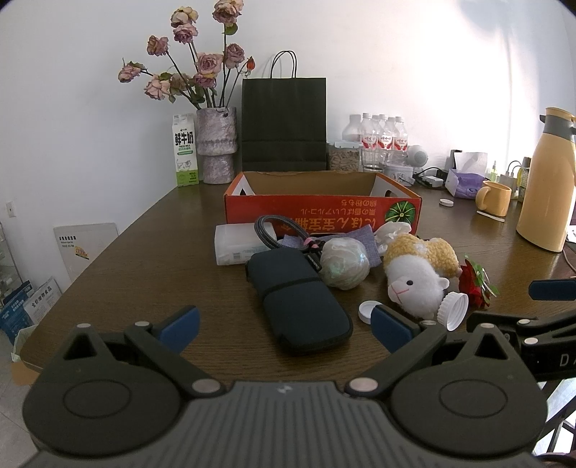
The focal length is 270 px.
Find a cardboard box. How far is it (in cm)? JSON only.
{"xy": [327, 202], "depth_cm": 41.3}
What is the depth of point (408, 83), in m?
0.779
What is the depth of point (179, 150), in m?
0.771
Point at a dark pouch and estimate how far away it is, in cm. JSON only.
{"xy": [306, 319], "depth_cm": 23.8}
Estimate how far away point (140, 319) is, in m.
0.266
